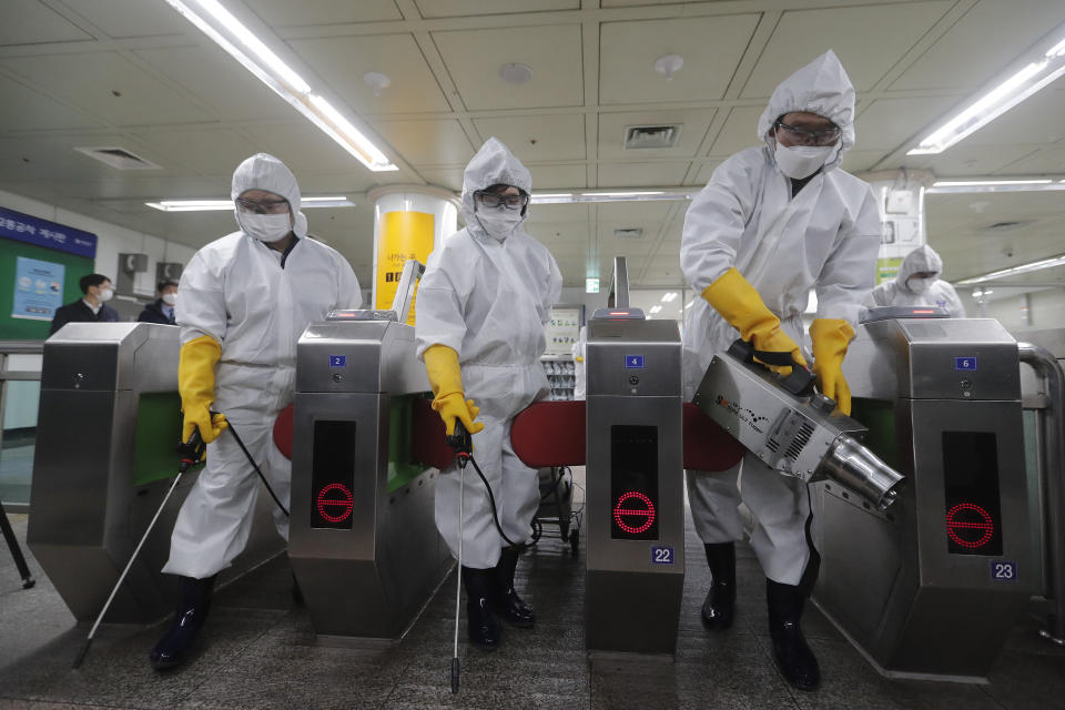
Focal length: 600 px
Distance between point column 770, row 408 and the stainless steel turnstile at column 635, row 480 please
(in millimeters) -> 384 millimeters.
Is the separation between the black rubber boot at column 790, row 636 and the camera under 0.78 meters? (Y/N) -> N.
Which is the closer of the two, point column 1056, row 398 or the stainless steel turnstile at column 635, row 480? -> The stainless steel turnstile at column 635, row 480.
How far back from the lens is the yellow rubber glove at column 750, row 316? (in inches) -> 61.4 inches.
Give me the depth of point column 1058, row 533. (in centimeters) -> 181.1 centimeters.
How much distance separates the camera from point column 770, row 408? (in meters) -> 1.472 meters.
